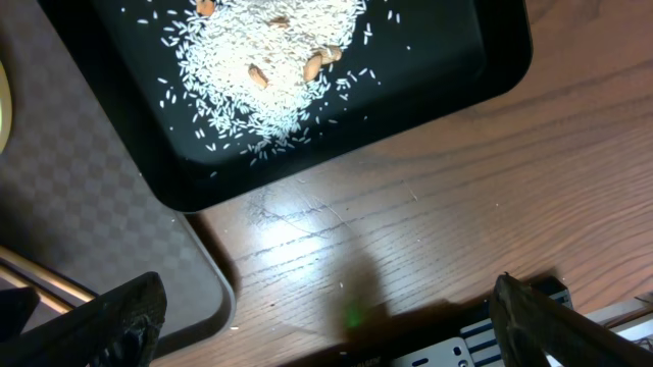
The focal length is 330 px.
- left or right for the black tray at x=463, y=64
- Right for the black tray at x=463, y=64.
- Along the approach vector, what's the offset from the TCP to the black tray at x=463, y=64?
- Looks like 7.6 in.
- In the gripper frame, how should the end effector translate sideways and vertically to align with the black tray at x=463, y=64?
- It's 4.1 in right and 1.9 in up.
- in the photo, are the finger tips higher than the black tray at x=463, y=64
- No.
